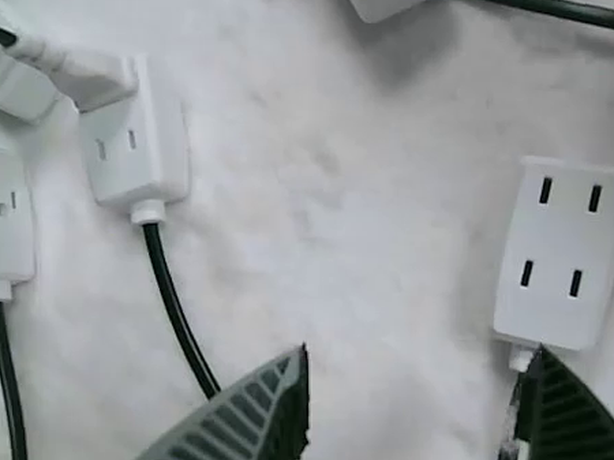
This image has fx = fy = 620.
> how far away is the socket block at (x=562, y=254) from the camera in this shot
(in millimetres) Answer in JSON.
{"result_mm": 153}
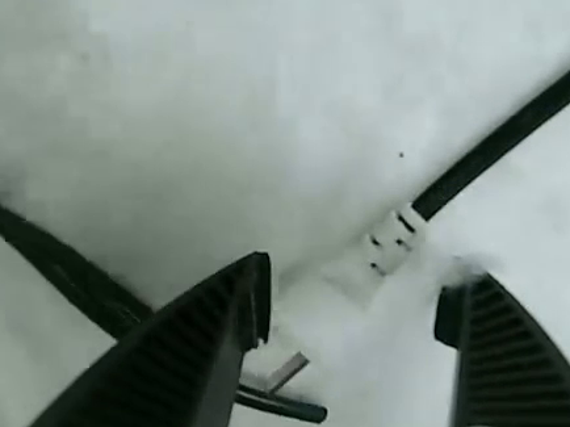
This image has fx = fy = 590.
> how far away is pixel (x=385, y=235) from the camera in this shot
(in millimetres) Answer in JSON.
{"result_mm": 134}
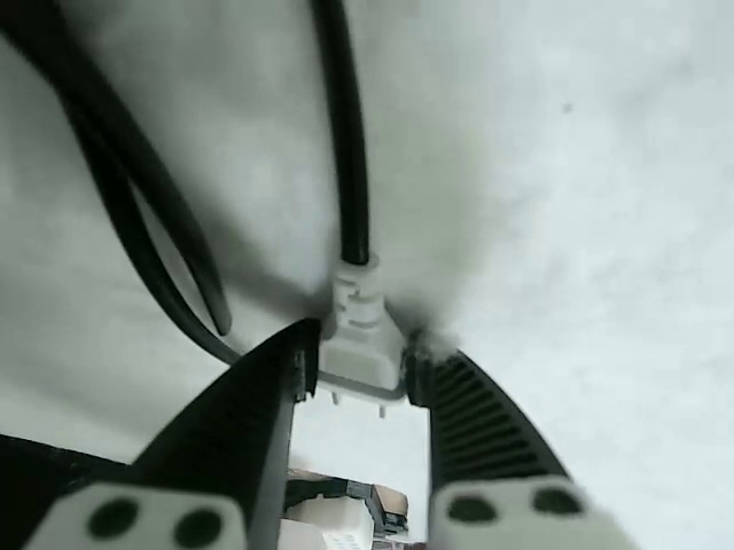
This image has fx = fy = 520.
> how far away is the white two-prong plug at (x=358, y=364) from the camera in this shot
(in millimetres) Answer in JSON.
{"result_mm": 119}
